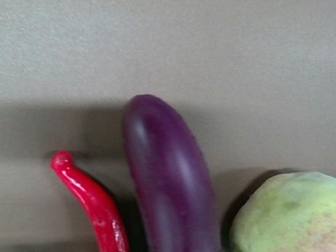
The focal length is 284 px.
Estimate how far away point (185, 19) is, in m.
0.15
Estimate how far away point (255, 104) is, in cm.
17.1
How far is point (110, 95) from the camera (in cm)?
15.3
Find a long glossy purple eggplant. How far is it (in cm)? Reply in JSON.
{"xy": [174, 205], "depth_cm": 13.8}
